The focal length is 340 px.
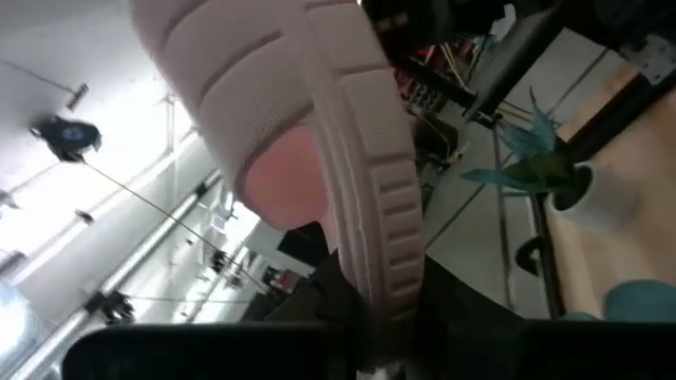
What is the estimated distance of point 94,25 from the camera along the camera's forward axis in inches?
79.13

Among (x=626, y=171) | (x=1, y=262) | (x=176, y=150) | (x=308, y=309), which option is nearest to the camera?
(x=308, y=309)

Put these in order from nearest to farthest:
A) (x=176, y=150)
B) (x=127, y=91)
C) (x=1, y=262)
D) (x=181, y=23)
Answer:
(x=181, y=23), (x=1, y=262), (x=127, y=91), (x=176, y=150)

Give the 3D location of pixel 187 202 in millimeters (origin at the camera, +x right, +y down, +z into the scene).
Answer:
(-1235, 70, 2742)

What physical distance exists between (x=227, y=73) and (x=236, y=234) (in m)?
4.637

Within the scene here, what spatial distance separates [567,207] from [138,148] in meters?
3.065

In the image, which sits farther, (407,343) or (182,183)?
(182,183)

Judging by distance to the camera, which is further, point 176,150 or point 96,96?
point 176,150

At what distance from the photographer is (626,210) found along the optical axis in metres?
0.510

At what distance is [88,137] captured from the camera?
1818 mm

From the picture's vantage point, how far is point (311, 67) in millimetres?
73

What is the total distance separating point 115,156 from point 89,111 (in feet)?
1.508

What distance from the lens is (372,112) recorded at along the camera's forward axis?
0.070 m

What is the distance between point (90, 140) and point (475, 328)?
2250mm

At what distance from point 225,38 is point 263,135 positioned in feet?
0.086

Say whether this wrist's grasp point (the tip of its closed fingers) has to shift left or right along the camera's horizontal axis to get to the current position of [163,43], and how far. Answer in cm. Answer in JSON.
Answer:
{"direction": "left", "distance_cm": 5.9}

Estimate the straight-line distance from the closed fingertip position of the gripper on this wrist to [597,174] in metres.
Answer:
0.558

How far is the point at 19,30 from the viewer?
5.486 ft

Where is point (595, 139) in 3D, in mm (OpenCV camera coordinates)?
(484, -102, 644)

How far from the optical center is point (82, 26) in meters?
1.952

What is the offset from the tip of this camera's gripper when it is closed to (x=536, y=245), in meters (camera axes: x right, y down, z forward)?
(0.364, 0.081, 0.542)

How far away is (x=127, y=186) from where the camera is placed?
9.187 ft

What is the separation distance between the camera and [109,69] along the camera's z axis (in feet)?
7.327

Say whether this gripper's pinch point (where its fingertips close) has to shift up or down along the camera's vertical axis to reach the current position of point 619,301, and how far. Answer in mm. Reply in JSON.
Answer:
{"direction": "down", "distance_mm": 104}

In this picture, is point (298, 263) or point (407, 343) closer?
point (407, 343)

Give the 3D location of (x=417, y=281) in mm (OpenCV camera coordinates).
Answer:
(17, 19, 74)
